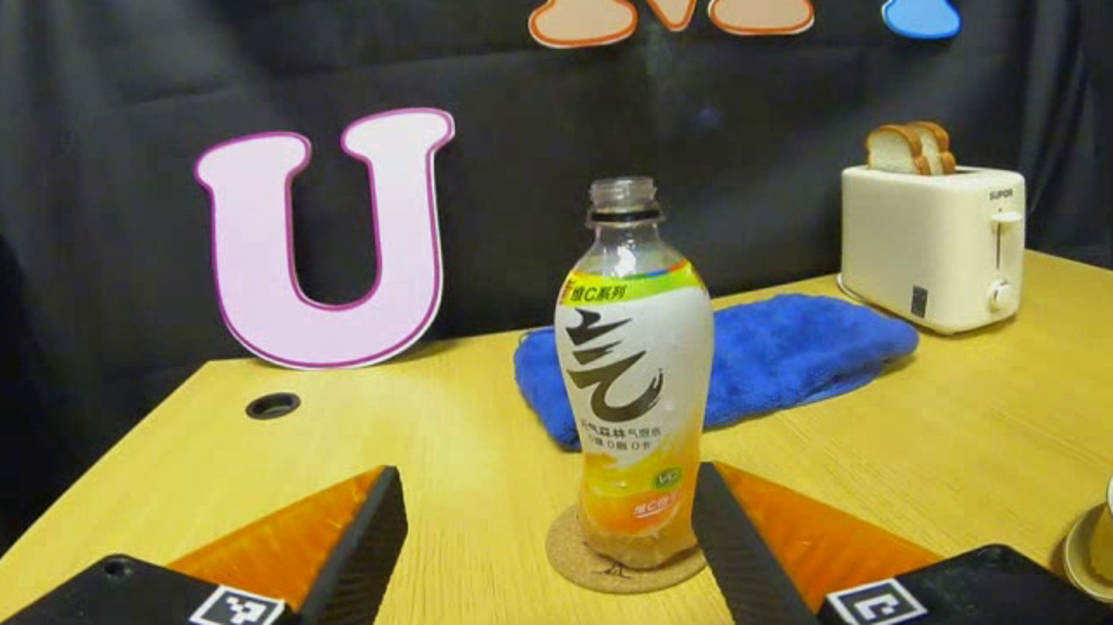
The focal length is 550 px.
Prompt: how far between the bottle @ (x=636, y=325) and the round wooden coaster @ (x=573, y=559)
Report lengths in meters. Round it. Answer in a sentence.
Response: The estimated distance from the round wooden coaster @ (x=573, y=559) to the bottle @ (x=636, y=325) is 0.15 m.

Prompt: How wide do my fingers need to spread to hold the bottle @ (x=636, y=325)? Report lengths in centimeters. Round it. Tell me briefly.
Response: The real width of the bottle @ (x=636, y=325) is roughly 5 cm.

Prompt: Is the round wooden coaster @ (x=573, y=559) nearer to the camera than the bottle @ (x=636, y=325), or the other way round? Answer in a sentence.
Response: Of the bottle @ (x=636, y=325) and the round wooden coaster @ (x=573, y=559), the one in front from the camera's view is the bottle.

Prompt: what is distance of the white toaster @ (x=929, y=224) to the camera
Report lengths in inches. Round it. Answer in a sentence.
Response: From where the picture was taken, the white toaster @ (x=929, y=224) is about 16 in away.

